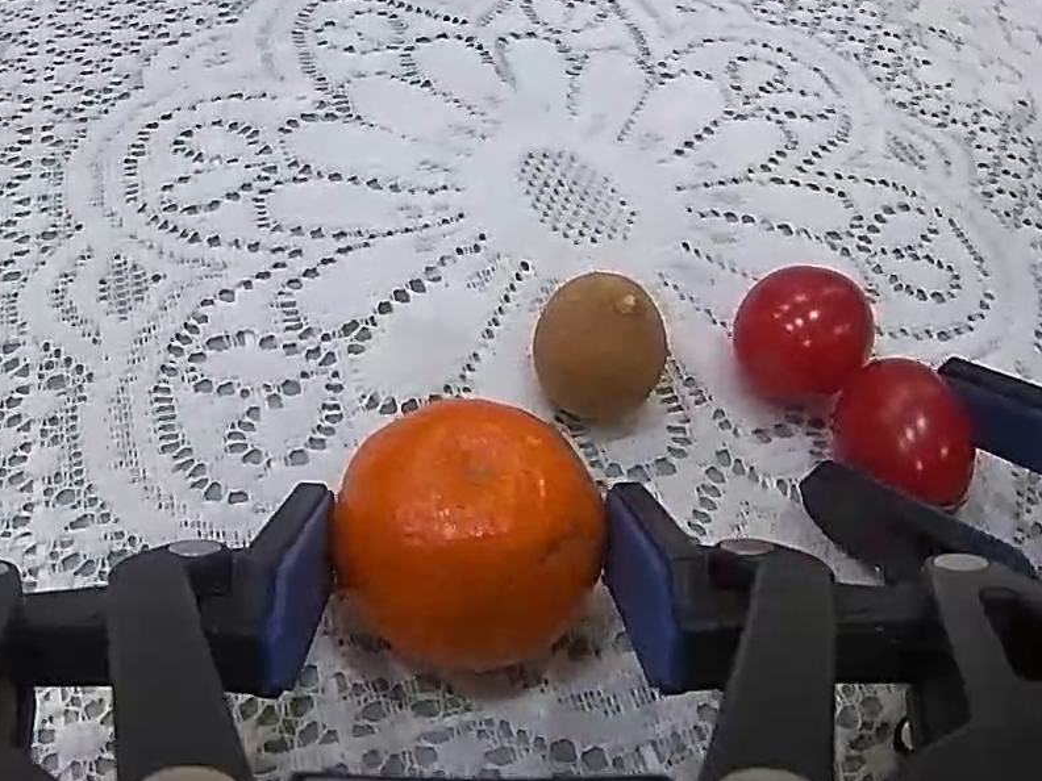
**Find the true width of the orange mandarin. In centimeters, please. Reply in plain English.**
I'd say 3.9 cm.

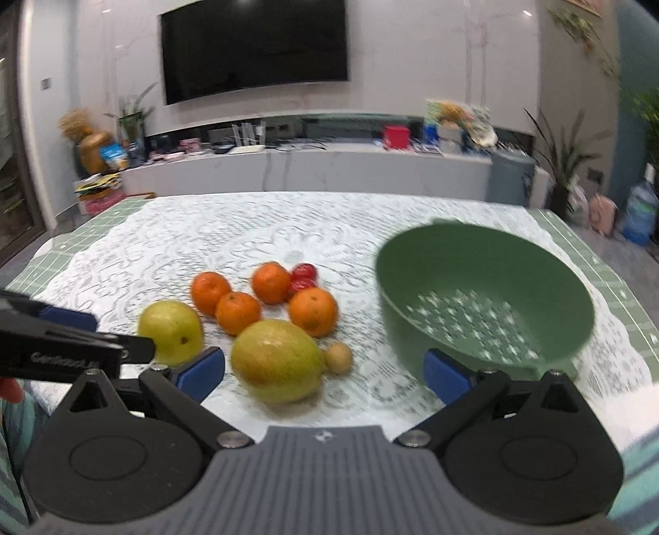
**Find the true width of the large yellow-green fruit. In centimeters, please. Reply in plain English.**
I'd say 6.9 cm.

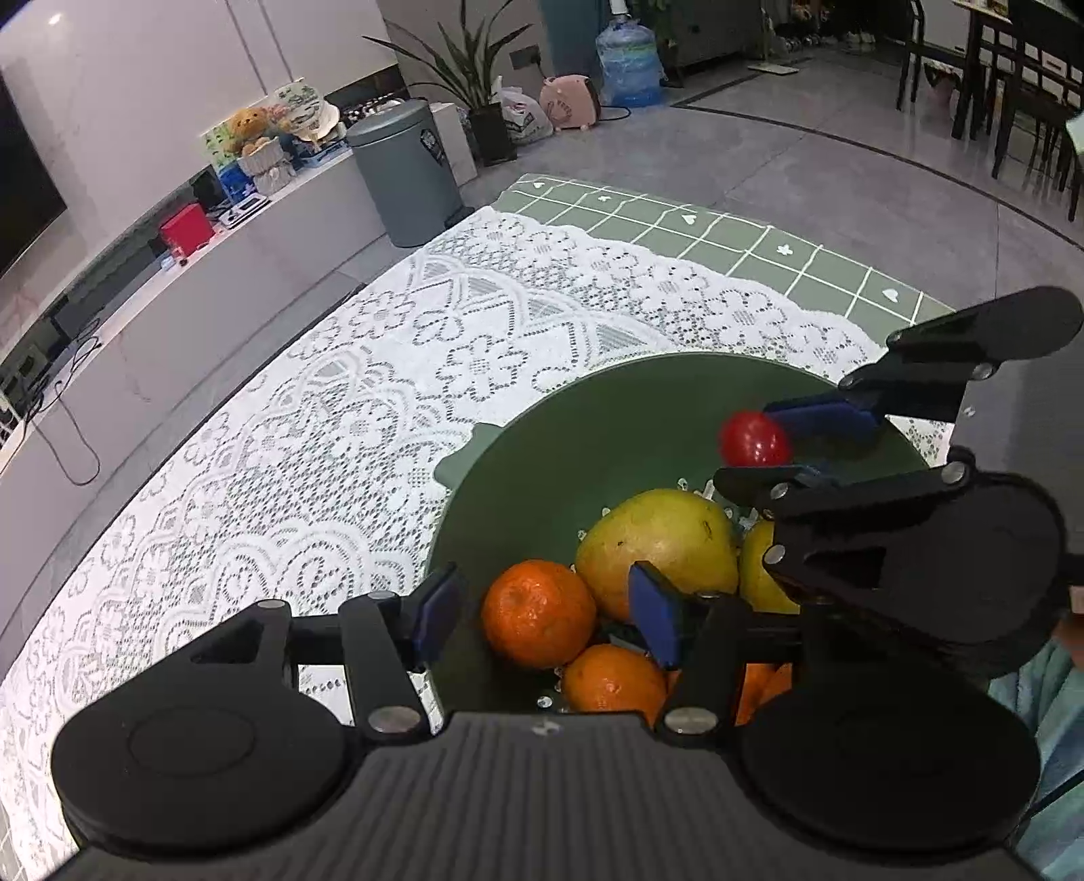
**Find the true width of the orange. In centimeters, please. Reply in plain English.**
I'd say 4.4 cm.

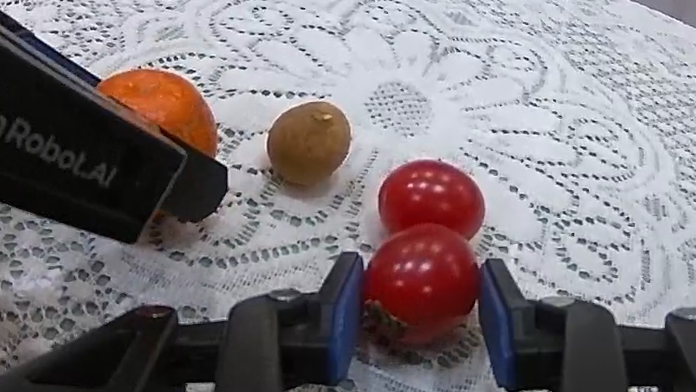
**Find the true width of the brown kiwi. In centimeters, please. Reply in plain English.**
I'd say 3.0 cm.

